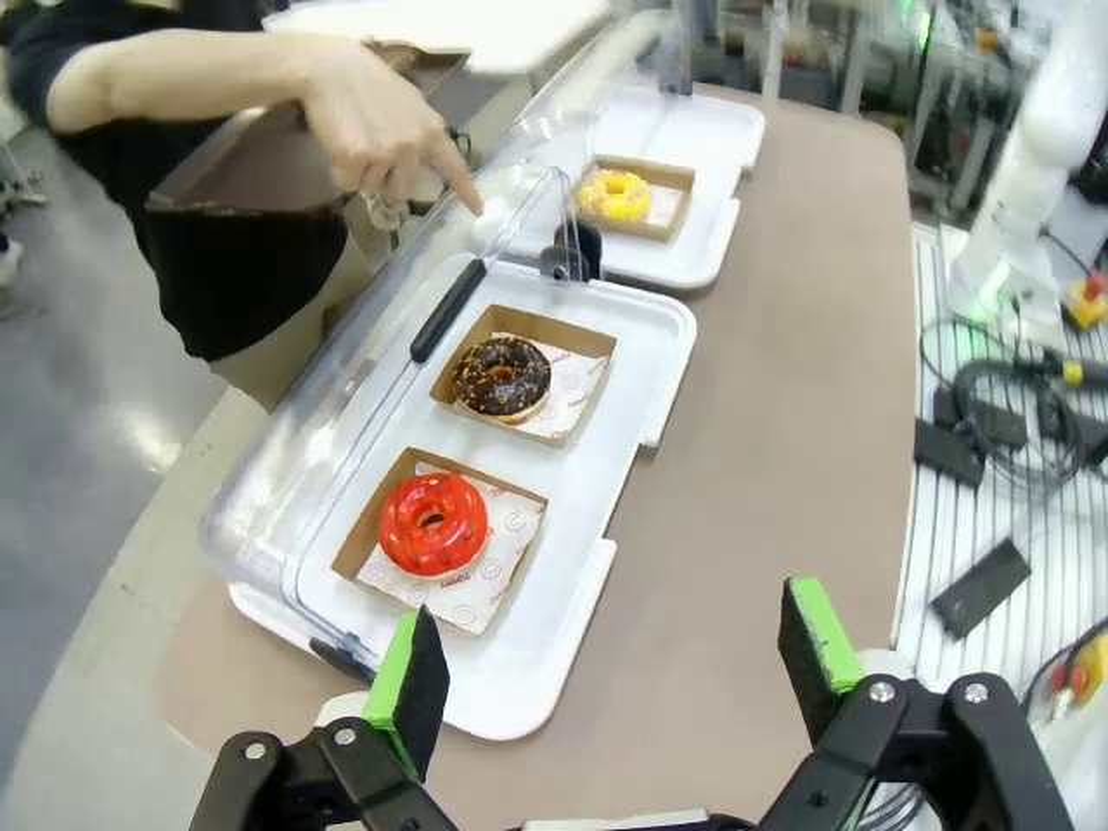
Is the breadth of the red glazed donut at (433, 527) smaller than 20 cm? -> Yes
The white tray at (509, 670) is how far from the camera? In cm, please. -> 45.6 cm
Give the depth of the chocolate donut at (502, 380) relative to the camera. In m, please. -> 0.587 m
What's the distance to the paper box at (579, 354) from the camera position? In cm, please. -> 62.2 cm
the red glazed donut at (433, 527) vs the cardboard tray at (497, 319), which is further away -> The cardboard tray
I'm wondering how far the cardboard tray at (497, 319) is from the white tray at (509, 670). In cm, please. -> 34.8 cm
